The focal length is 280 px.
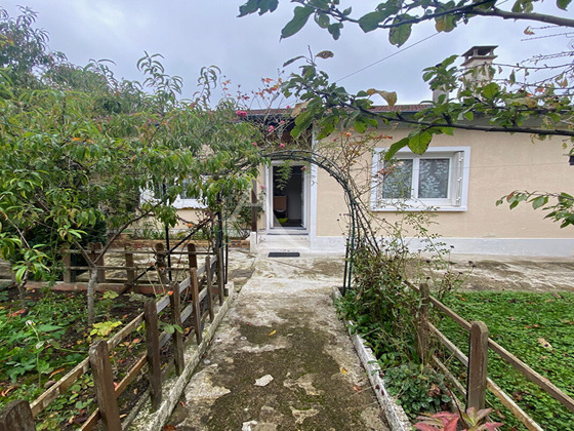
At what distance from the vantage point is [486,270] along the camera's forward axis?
18.0ft

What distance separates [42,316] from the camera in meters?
2.82

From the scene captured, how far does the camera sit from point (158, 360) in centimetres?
176

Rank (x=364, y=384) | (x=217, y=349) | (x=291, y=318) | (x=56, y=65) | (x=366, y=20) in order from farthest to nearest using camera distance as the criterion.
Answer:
(x=56, y=65) → (x=291, y=318) → (x=217, y=349) → (x=364, y=384) → (x=366, y=20)

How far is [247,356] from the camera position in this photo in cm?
254

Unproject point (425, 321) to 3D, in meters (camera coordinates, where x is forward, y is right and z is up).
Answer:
(2.13, 1.03, -0.80)

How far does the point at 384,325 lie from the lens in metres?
2.59

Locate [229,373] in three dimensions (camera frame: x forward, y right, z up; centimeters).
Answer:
(232, -50, -133)

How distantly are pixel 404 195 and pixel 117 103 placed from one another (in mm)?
4722

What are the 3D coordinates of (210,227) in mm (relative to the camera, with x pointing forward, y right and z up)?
(3275, -930, -141)

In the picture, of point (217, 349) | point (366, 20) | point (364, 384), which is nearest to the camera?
point (366, 20)

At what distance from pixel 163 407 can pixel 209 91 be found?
299cm

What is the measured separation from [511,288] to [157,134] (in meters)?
5.46

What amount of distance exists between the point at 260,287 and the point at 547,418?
325cm

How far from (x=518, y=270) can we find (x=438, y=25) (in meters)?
6.16

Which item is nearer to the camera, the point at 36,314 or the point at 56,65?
the point at 36,314

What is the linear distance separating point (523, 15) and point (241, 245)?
646cm

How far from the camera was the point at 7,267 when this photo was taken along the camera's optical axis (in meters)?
4.20

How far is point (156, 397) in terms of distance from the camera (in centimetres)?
175

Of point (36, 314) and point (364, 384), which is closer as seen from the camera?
point (364, 384)

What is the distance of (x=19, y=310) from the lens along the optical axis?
3.00 meters

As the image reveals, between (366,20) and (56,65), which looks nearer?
(366,20)

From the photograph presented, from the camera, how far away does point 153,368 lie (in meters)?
1.73
